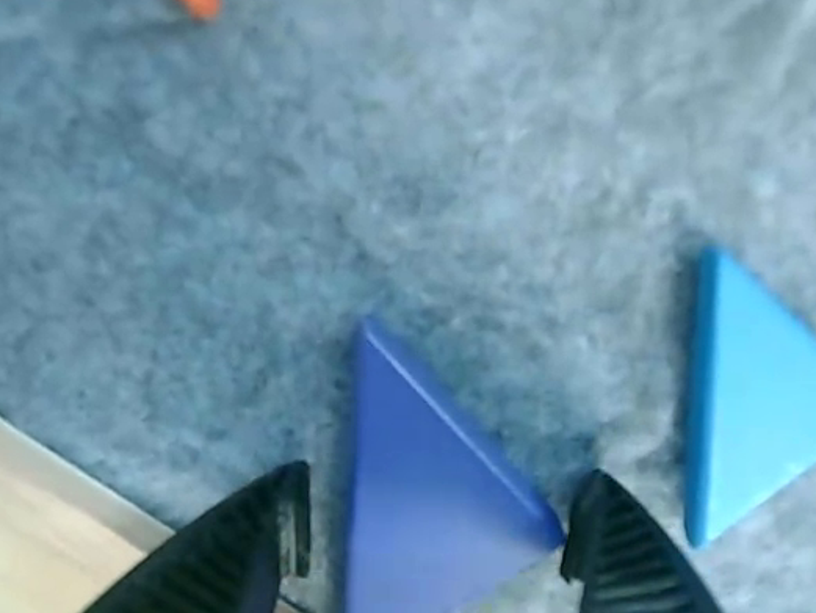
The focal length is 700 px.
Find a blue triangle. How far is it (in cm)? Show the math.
Location: (447, 521)
Edge pixels: (352, 500), (549, 508)
Span in the image = √((549 - 352)² + (508 - 500)²) = 197 px
Actual span ≈ 3.1 cm
Depth = focal length × actual span / span in the image = 700 × 3.1 / 197 = 11.0 cm
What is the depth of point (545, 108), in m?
0.099
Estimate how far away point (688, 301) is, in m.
0.107
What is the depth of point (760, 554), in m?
0.121
